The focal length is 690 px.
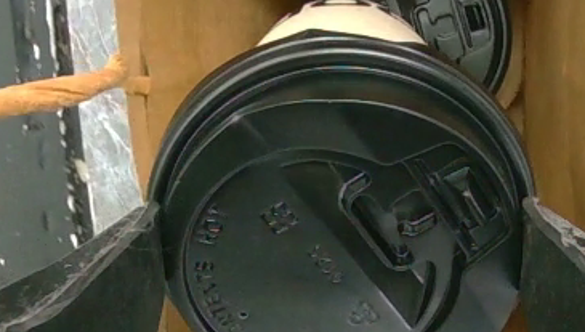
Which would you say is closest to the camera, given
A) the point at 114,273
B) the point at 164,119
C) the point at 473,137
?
the point at 114,273

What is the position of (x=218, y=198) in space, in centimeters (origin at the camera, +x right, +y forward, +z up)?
(-1.5, 14.3, -0.6)

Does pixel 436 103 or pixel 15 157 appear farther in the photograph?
pixel 15 157

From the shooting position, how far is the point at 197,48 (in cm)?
20.5

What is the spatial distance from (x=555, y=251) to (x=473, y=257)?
1.01 inches

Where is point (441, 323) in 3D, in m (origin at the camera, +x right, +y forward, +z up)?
(0.032, 0.147, -0.033)

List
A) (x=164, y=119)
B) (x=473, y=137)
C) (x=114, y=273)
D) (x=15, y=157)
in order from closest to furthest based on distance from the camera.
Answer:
(x=114, y=273), (x=473, y=137), (x=164, y=119), (x=15, y=157)

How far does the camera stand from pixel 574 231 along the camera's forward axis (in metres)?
0.122

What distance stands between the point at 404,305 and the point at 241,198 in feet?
0.135

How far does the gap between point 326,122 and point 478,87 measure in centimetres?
3.2

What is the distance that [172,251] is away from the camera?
0.148m

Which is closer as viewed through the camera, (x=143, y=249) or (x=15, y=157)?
(x=143, y=249)

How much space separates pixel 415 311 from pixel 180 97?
90mm

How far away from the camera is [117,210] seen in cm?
39.7

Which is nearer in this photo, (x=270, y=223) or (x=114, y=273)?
(x=114, y=273)

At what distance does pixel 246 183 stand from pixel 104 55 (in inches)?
10.52

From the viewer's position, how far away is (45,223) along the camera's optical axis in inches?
15.17

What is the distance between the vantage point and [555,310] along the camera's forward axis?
0.386 ft

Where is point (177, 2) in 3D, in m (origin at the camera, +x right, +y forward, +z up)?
(-0.031, 0.192, 0.045)

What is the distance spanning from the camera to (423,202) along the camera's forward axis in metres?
0.138

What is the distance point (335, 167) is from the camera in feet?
0.453

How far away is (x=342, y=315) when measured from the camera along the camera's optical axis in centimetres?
15.0
